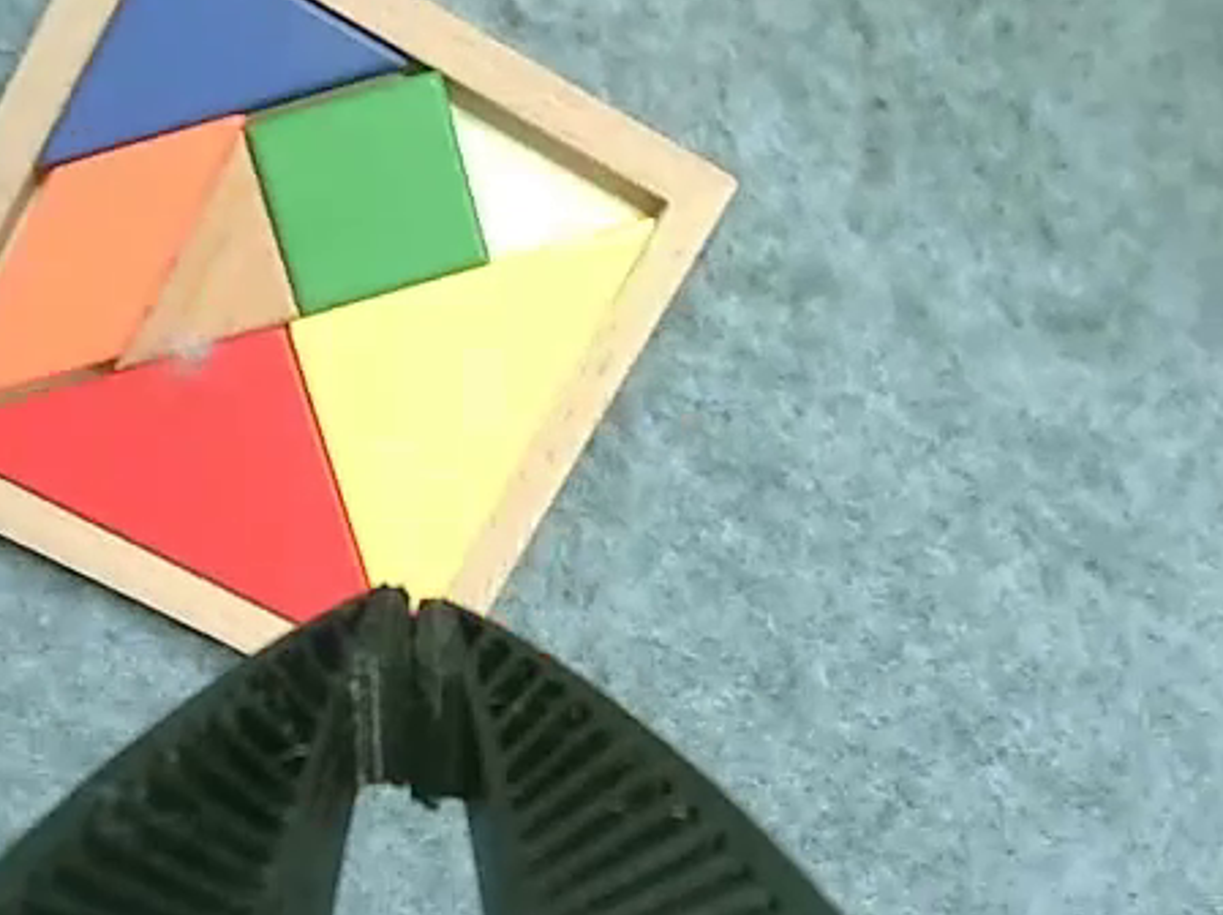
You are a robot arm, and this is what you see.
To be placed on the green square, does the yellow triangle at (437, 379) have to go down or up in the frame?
up
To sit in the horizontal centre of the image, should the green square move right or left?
right
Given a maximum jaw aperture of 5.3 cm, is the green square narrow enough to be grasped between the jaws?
yes
